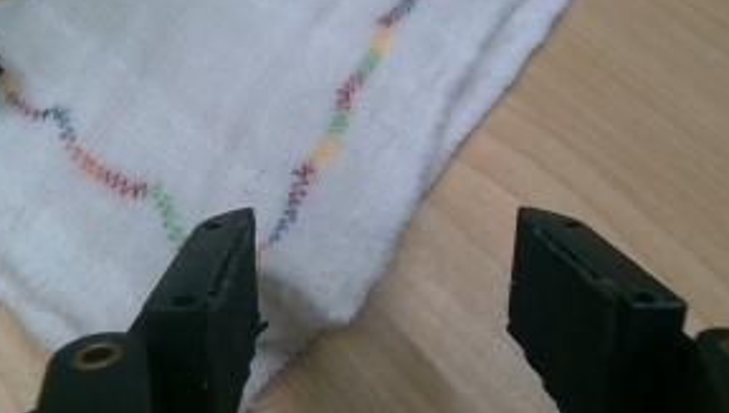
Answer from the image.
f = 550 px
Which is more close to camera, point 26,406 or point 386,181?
point 26,406
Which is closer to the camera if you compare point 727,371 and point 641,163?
point 727,371
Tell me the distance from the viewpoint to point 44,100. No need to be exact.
5 in
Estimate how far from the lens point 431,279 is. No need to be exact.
5 in
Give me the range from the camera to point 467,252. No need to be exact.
6 in
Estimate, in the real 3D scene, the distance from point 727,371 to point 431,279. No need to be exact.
3 in
